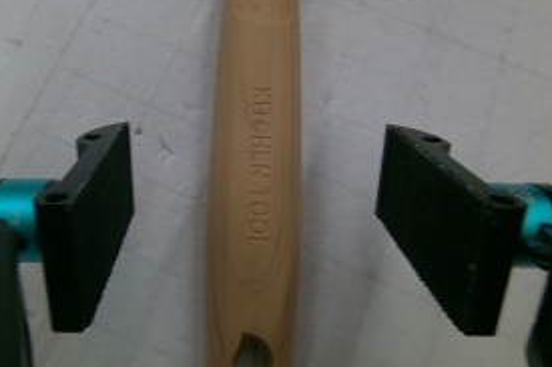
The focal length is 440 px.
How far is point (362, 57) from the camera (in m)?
0.137
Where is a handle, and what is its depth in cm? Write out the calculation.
Pixel: (253, 175)
Endpoints: (212, 169), (300, 172)
Apparent size = sqrt((300 - 212)**2 + (172 - 169)**2) = 88 px
Physical size ~ 2.2 cm
Depth = focal length * physical size / apparent size = 440 * 2.2 / 88 = 11.0 cm
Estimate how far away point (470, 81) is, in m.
0.136
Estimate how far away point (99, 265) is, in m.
0.077
